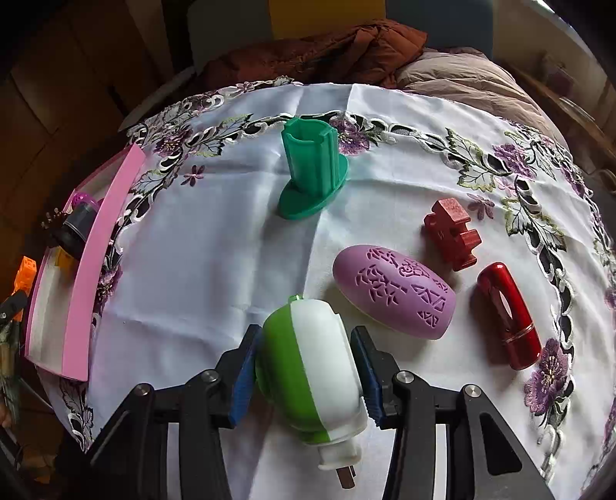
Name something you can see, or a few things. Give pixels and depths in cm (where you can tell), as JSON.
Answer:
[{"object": "purple oval case", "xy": [393, 296], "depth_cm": 11.3}, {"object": "pink box", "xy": [96, 250]}, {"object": "red puzzle block", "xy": [452, 235], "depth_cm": 12.7}, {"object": "green holder", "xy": [312, 169], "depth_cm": 14.6}, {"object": "red tube", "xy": [508, 315]}, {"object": "embroidered white cloth", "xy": [216, 250], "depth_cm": 16.5}]

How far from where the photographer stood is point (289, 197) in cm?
17.4

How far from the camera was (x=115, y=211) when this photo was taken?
20.0 centimetres

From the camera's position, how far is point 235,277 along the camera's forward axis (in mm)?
154

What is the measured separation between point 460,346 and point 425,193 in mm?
119

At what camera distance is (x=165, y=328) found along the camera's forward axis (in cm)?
14.3

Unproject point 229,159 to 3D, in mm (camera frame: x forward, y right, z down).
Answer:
(206, -75, -108)

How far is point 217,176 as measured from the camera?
20.0cm

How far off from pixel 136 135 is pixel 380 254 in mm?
448

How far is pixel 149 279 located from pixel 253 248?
94 millimetres

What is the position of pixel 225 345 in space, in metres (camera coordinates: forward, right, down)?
(0.135, -0.050, 0.047)

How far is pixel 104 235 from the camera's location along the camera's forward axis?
181mm

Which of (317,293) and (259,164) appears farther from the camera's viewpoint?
(259,164)

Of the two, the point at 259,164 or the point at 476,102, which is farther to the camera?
the point at 476,102

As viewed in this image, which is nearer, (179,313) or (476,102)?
(179,313)

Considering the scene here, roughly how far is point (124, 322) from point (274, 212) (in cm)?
15.5

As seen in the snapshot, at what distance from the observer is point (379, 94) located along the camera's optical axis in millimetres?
239

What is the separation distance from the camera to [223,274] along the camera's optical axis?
15.6cm
